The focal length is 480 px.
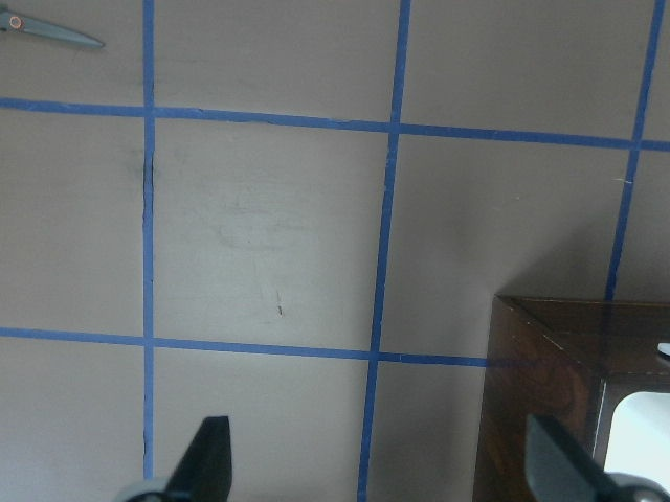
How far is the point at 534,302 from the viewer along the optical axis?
1.591 feet

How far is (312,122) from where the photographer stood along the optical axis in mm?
476

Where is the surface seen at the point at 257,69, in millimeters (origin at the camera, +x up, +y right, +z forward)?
(175, -80, 467)

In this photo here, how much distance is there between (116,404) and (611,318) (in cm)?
51.3

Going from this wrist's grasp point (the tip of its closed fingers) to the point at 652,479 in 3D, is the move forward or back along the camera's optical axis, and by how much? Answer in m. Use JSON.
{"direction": "forward", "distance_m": 0.157}

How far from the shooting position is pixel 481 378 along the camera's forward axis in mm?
524

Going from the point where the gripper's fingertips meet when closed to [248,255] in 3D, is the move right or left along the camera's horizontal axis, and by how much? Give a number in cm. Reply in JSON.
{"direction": "left", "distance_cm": 10.6}

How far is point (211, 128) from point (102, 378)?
0.294 m

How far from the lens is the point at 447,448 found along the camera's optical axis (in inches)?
21.19

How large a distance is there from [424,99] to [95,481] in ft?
1.801

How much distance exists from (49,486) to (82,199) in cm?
33.3

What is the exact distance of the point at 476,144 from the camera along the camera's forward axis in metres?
0.480

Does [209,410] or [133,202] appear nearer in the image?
[133,202]

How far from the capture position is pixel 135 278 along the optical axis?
504mm

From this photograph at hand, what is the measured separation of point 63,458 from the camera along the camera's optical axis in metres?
0.540

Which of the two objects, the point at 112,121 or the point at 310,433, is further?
the point at 310,433

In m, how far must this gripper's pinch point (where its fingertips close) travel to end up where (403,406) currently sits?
0.390

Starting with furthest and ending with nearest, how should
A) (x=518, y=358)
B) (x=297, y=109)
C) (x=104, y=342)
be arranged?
(x=104, y=342) → (x=297, y=109) → (x=518, y=358)

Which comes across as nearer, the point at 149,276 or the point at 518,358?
the point at 518,358

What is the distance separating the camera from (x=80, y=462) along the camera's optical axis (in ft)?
1.775

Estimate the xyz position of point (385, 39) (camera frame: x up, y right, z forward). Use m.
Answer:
(0.202, 0.044, 0.463)

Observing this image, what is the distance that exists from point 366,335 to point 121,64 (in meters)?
0.364

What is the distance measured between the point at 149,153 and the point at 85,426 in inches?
12.19

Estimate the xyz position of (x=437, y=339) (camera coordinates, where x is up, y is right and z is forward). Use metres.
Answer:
(-0.095, 0.104, 0.516)

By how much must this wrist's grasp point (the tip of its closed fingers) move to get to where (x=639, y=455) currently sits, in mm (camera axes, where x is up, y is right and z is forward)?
(-75, 183, 152)

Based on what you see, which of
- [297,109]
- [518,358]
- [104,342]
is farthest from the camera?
[104,342]

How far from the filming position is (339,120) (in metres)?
0.476
